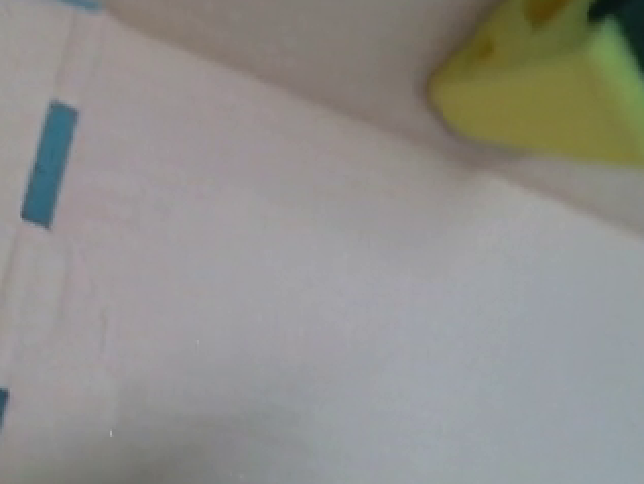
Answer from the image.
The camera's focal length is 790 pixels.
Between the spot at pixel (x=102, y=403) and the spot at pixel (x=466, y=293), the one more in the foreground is the spot at pixel (x=102, y=403).
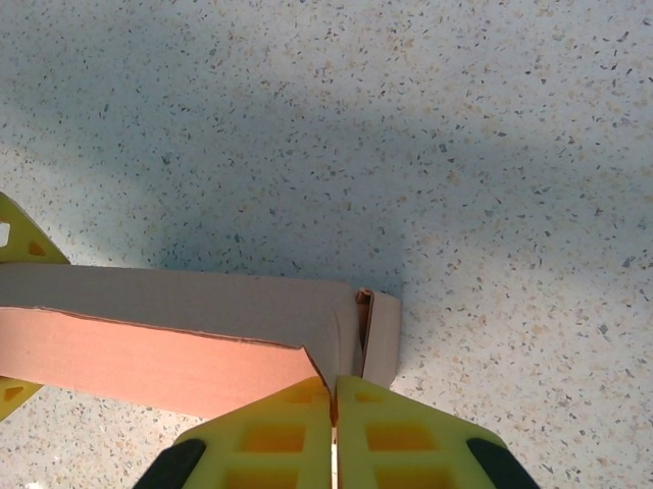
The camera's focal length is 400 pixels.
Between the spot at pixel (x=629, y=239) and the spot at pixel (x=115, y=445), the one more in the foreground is the spot at pixel (x=629, y=239).
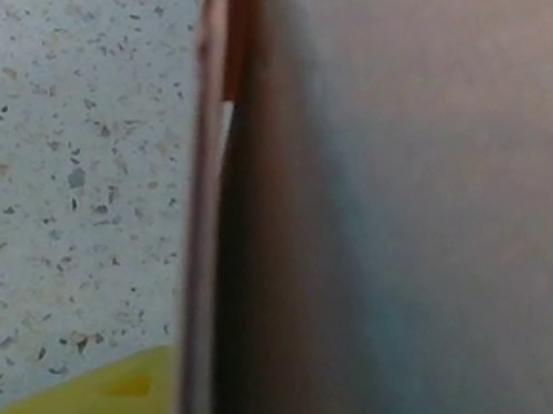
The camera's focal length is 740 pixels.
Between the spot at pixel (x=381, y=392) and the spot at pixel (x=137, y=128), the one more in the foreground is the spot at pixel (x=381, y=392).
